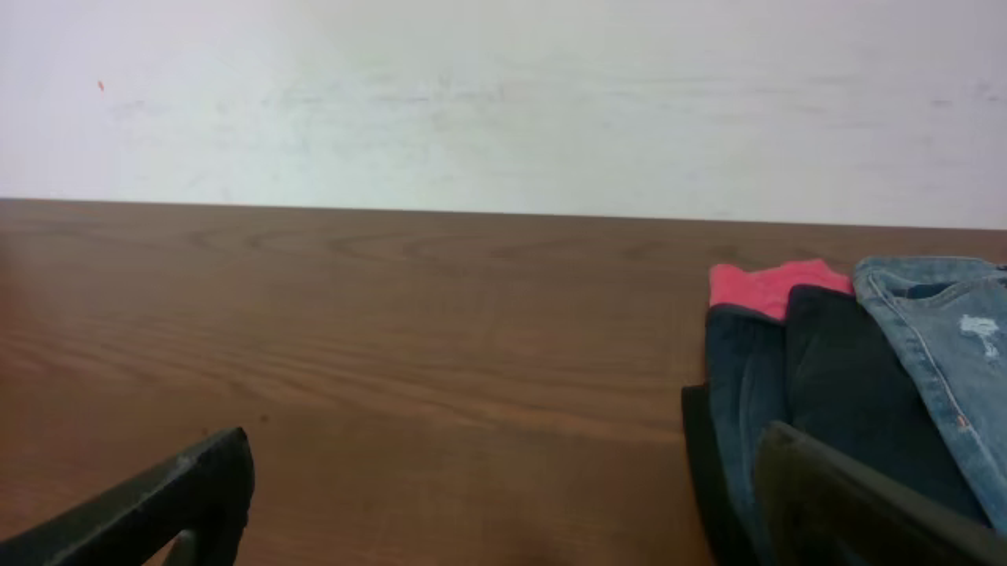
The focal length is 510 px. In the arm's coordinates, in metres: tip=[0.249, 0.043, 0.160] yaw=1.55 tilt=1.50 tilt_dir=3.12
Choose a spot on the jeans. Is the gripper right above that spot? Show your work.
Jeans: pixel (932, 297)
Where the gripper would land: below the picture
Gap right in the picture: about 0.297 m
Gap up in the picture: about 0.245 m
Picture right, in the arm's axes = (cos(yaw), sin(yaw)) = (cos(1.55), sin(1.55)) = (0.021, 1.000)
Picture up, in the arm's axes = (-sin(yaw), cos(yaw)) = (-1.000, 0.021)
Move = gap right * picture right + gap up * picture up = 0.297 * (0.021, 1.000) + 0.245 * (-1.000, 0.021) = (-0.239, 0.302) m
New position = tip + move = (0.249, 0.043) + (-0.239, 0.302) = (0.010, 0.345) m
Distance to move = sqrt((-0.239)^2 + 0.302^2) = 0.385 m
Lined up (within 0.02 m)? 0.385 >= 0.02, so no
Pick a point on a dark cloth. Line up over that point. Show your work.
Dark cloth: pixel (858, 409)
Where the gripper would land: below the picture
Gap right in the picture: about 0.181 m
Gap up in the picture: about 0.140 m
Picture right, in the arm's axes = (cos(yaw), sin(yaw)) = (cos(1.55), sin(1.55)) = (0.021, 1.000)
Picture up, in the arm's axes = (-sin(yaw), cos(yaw)) = (-1.000, 0.021)
Move = gap right * picture right + gap up * picture up = 0.181 * (0.021, 1.000) + 0.140 * (-1.000, 0.021) = (-0.136, 0.184) m
New position = tip + move = (0.249, 0.043) + (-0.136, 0.184) = (0.113, 0.227) m
Distance to move = sqrt((-0.136)^2 + 0.184^2) = 0.229 m
Lined up before moving (within 0.02 m)? 0.229 >= 0.02, so no
